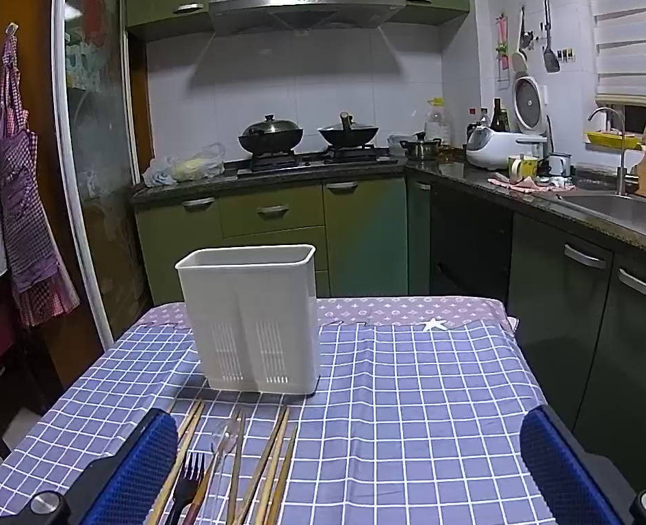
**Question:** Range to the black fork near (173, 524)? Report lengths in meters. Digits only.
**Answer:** 0.287

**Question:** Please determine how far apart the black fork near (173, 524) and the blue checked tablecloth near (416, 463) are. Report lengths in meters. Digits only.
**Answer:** 0.222

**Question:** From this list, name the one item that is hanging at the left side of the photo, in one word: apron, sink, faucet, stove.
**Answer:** Apron

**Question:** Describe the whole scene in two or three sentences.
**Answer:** A table with a checked cloth stands in a kitchen, with a white slotted container and a group of chopsticks and forks on it. Behind it, green cabinets run under a dark countertop with two lidded pans on the stove, a white rice cooker with its lid open, and a sink on the right. Two blue-padded gripper fingers reach in from the bottom corners.

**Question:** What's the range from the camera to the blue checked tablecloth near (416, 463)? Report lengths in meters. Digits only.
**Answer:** 0.343

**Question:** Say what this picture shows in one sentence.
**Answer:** A kitchen with green cabinets is seen from over a table that holds a white plastic container and some utensils, with gripper fingers at the lower edges.

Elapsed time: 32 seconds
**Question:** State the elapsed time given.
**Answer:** 32 seconds

